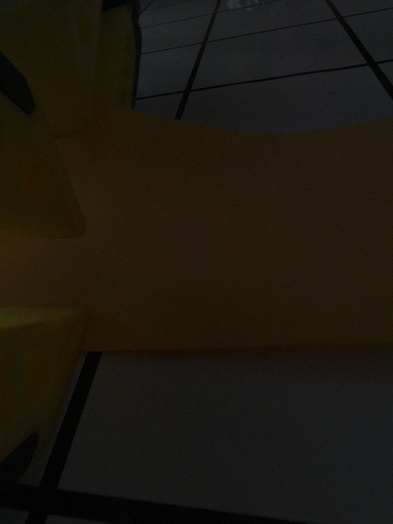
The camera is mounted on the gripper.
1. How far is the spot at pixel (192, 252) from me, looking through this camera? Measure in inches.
Around 3.9 inches.
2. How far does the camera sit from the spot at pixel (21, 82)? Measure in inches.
Around 2.4 inches.
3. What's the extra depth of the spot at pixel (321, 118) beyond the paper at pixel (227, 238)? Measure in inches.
Around 1.7 inches.
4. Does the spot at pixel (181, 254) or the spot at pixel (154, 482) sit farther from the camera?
The spot at pixel (181, 254).
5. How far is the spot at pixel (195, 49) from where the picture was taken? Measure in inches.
Around 9.9 inches.
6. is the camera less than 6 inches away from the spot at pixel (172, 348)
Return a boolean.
True
